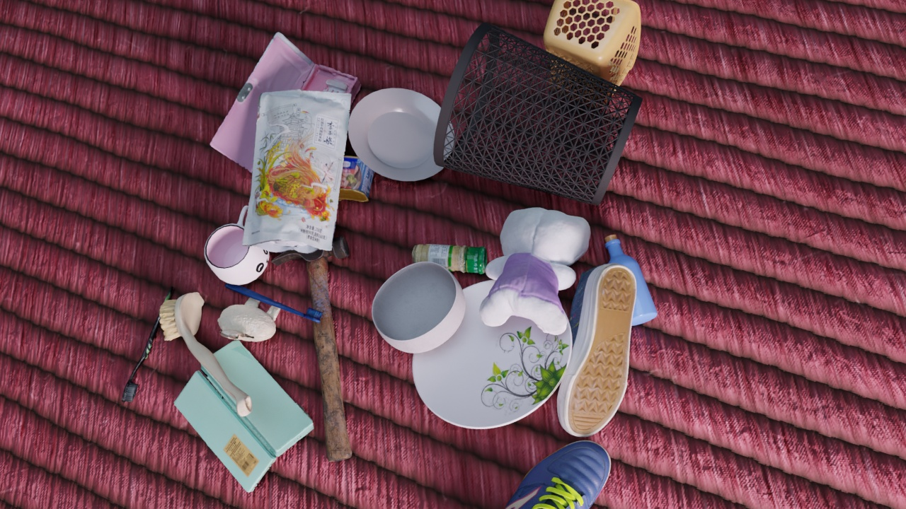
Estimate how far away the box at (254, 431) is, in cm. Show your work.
Edges: (195, 371), (276, 460)
Physical span across the view ≈ 17.2 cm
Span in pixels = √((276 - 195)² + (460 - 371)²) = 120 px
Focal length ≈ 650 px
Distance = focal length × physical span / span in pixels = 650 × 17.2 / 120 = 93.2 cm
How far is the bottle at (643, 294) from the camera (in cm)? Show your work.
Edges: (614, 234), (646, 322)
Physical span across the view ≈ 13.3 cm
Span in pixels = √((646 - 614)² + (322 - 234)²) = 94 px
Distance = focal length × physical span / span in pixels = 650 × 13.3 / 94 = 92.0 cm
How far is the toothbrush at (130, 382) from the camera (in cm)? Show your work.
Edges: (170, 288), (127, 402)
Physical span across the view ≈ 18.8 cm
Span in pixels = √((170 - 127)² + (402 - 288)²) = 122 px
Distance = focal length × physical span / span in pixels = 650 × 18.8 / 122 = 100.2 cm
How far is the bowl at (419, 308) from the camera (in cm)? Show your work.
Edges: (371, 307), (465, 307)
Physical span across the view ≈ 13.4 cm
Span in pixels = 465 - 371 = 94 px
Distance = focal length × physical span / span in pixels = 650 × 13.4 / 94 = 92.7 cm
